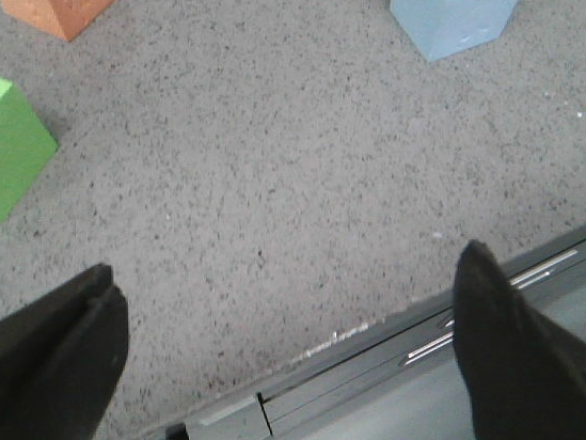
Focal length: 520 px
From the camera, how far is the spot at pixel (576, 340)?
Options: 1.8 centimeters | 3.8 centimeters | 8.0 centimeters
8.0 centimeters
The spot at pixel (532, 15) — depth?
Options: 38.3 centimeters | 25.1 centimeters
38.3 centimeters
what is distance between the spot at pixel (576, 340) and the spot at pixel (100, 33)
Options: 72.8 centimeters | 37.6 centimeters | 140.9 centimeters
37.6 centimeters
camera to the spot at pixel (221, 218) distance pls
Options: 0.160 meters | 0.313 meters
0.313 meters
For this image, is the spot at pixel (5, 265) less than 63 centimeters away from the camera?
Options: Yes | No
Yes
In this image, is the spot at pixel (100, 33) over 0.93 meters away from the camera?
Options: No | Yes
No
